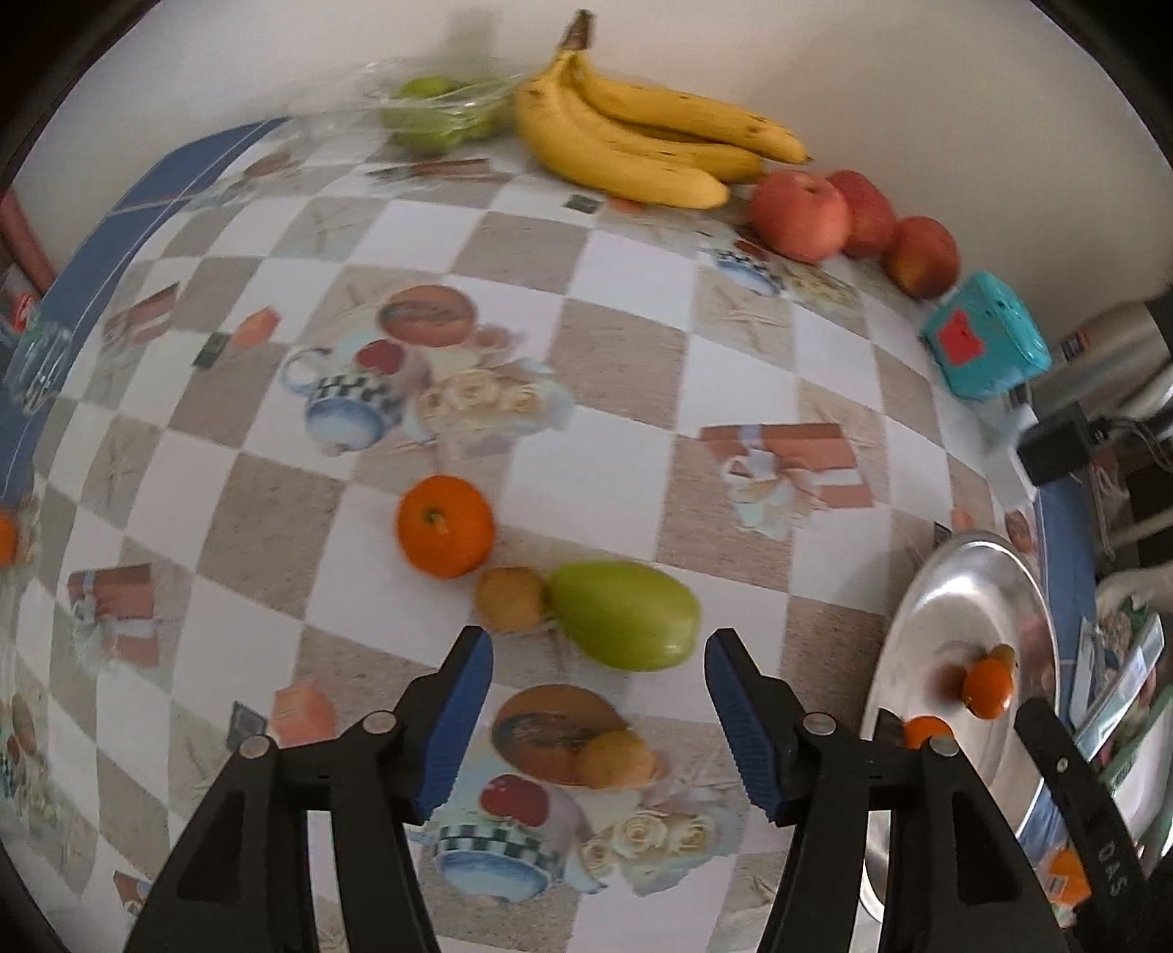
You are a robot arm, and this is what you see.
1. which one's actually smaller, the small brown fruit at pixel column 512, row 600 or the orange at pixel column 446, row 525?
the small brown fruit
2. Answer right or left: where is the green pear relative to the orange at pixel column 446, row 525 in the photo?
right
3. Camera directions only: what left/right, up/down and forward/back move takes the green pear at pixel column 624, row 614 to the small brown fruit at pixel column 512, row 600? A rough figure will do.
left: 4 cm, up: 0 cm, forward: 1 cm
